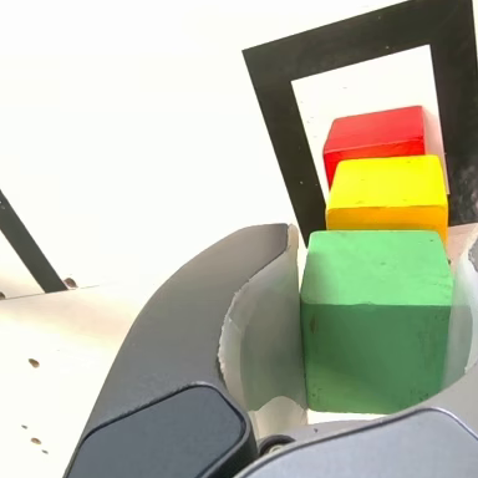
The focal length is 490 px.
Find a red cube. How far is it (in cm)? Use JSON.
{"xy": [391, 133], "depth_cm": 19.4}
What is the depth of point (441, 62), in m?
0.203
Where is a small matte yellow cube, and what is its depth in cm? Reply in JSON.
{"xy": [380, 193], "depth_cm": 16.7}
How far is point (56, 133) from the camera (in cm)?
25.7
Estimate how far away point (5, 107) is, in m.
0.253
